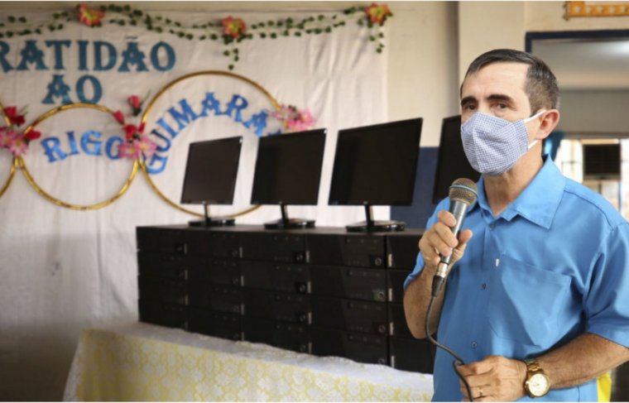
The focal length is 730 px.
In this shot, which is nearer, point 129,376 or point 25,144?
point 129,376

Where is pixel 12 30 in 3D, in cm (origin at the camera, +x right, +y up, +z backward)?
(-213, 121, -515)

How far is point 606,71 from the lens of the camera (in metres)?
5.38

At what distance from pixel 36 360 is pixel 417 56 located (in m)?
3.49

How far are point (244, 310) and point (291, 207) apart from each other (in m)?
2.10

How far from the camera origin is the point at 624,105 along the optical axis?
5.49 m

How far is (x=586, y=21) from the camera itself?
4922mm

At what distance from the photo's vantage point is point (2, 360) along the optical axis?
5.23 meters

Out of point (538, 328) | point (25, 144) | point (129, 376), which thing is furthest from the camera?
point (25, 144)

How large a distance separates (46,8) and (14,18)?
23 centimetres

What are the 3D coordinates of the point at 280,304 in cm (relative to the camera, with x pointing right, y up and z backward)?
(-14, -42, -300)

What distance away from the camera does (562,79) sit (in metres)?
5.55

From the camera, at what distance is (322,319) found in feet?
9.32

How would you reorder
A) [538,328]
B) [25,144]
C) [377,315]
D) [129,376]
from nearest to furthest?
[538,328] → [377,315] → [129,376] → [25,144]

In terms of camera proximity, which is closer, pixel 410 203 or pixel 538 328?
pixel 538 328

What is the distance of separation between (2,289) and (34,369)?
2.04ft

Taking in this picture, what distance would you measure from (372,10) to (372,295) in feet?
9.69

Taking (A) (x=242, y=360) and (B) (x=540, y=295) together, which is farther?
(A) (x=242, y=360)

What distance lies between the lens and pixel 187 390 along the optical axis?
10.4ft

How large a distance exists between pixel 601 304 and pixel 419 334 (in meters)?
0.40

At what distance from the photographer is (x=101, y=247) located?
17.2 ft

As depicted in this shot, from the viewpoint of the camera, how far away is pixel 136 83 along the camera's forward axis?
523 centimetres

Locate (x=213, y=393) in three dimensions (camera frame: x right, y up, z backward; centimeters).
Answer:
(-42, -80, -303)
